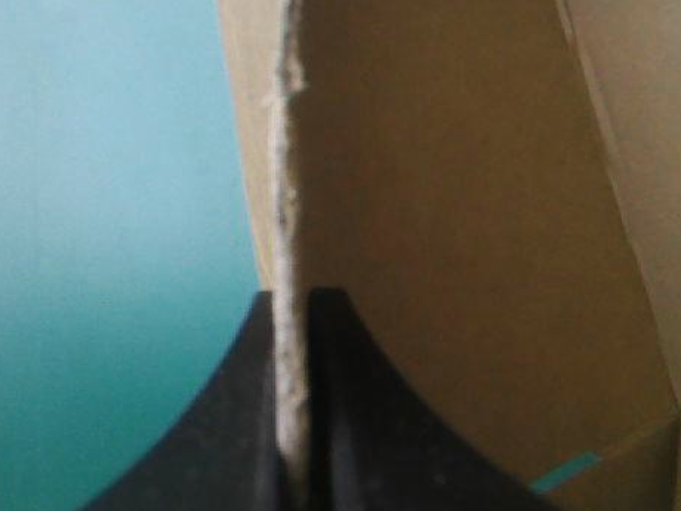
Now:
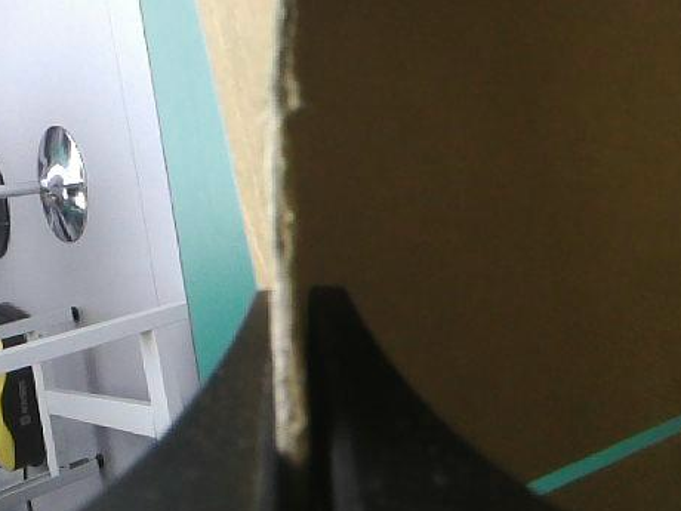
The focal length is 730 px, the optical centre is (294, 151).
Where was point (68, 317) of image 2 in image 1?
out of view
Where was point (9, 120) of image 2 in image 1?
out of view
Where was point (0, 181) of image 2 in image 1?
out of view
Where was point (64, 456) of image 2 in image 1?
out of view
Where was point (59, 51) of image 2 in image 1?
out of view
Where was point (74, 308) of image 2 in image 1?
out of view
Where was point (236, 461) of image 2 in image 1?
on the gripper
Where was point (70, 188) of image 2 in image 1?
out of view
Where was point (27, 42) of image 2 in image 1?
out of view
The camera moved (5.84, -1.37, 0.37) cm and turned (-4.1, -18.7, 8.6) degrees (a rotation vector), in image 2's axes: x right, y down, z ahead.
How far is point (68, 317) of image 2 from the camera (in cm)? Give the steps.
Same point in image 1: out of view, so can't triangulate
Depth: about 226.6 cm
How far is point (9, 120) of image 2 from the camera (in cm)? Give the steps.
Same point in image 1: out of view, so can't triangulate
Depth: about 247.1 cm
